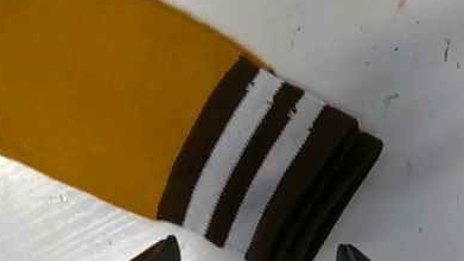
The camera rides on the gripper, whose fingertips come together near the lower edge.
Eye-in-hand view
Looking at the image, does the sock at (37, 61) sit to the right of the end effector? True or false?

false

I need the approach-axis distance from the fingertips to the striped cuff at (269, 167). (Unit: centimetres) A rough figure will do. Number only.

5

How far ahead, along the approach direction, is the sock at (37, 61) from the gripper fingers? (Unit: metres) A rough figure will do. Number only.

0.07

